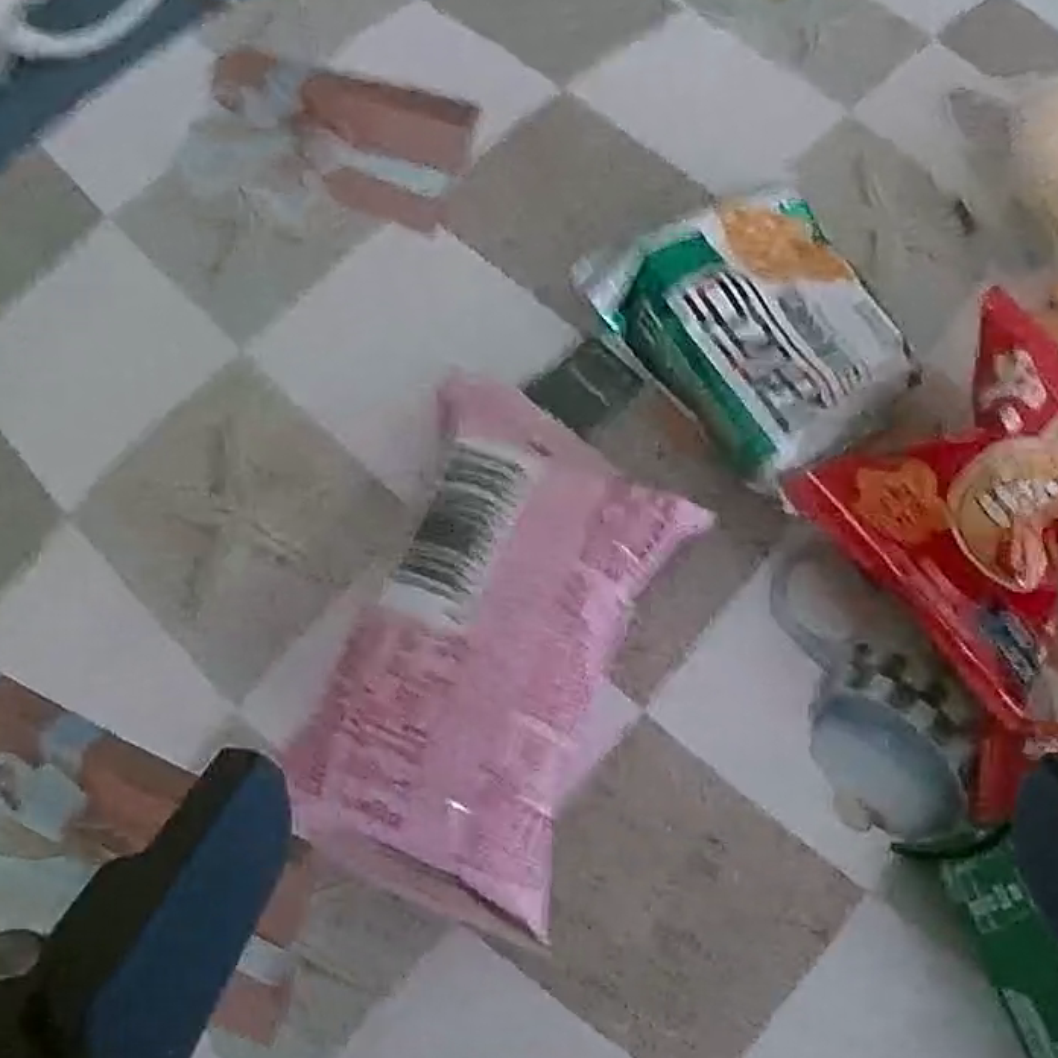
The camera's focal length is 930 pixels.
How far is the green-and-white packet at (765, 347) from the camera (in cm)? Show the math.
Physical size ≈ 6.7 cm
Endpoints: (673, 224), (842, 449)
Apparent size = √((842 - 673)² + (449 - 224)²) = 281 px
Distance from the camera = focal length × physical size / apparent size = 930 × 6.7 / 281 = 22.2 cm
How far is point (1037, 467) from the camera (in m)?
0.187
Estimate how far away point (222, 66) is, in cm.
25.5
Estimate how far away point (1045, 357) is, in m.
0.210
